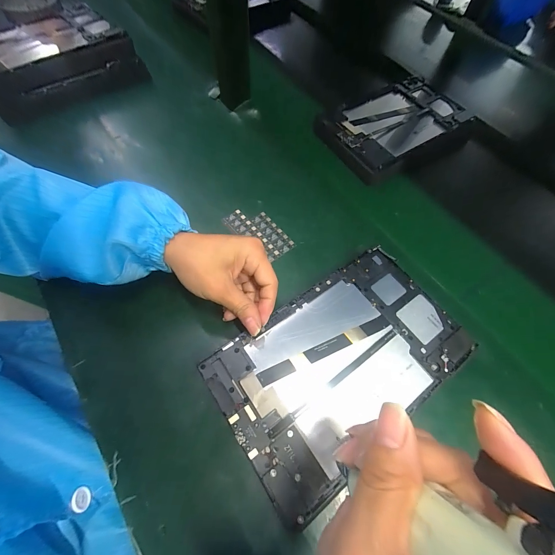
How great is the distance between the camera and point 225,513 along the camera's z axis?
0.228 m

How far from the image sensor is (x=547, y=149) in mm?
652

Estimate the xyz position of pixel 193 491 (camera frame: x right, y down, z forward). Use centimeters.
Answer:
(-7.2, 18.4, 23.6)

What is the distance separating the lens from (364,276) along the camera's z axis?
30.3cm

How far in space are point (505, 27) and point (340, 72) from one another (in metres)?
0.418

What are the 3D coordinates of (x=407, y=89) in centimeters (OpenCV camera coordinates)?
(24.3, -35.2, 49.9)

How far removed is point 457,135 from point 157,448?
0.619m

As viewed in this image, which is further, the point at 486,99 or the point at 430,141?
the point at 486,99

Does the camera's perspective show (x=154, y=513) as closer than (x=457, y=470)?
No

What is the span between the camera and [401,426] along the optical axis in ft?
0.367

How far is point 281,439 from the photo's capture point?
0.229 metres

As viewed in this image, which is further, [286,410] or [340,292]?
[340,292]

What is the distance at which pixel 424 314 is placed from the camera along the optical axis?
0.284 metres

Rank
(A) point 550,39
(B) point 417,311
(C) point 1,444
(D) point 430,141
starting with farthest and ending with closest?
(A) point 550,39, (D) point 430,141, (B) point 417,311, (C) point 1,444

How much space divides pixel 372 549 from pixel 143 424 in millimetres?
229

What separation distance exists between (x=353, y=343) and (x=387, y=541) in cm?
17.9

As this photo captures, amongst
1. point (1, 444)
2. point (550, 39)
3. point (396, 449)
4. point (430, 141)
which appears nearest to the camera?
point (396, 449)

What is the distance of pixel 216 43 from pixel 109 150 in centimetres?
26.2

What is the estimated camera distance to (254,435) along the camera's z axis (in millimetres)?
230

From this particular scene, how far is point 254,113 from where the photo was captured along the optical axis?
0.467 metres

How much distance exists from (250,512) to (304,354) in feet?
0.446

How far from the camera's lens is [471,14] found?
0.669 m

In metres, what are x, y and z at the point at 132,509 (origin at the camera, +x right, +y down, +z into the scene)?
(-0.119, 0.192, 0.228)
